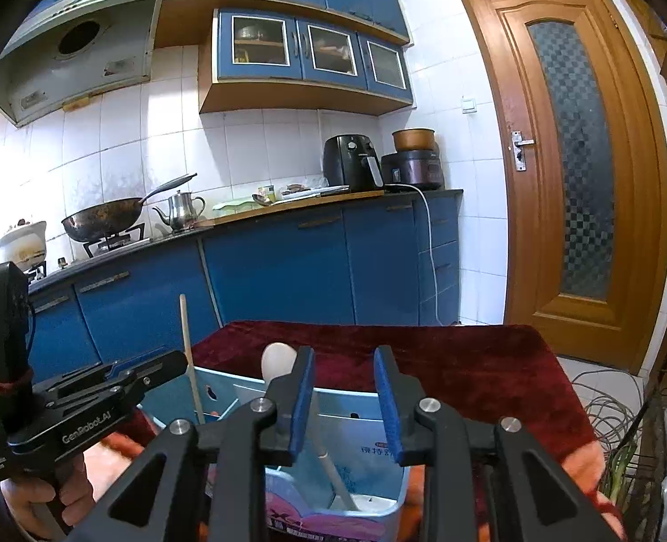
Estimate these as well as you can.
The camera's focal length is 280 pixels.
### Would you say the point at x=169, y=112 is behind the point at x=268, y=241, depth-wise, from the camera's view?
yes

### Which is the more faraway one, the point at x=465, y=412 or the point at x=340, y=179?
In this photo, of the point at x=465, y=412 and the point at x=340, y=179, the more distant one is the point at x=340, y=179.

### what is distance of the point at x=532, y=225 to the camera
The distance between the lens and the point at x=532, y=225 is 96.6 centimetres.

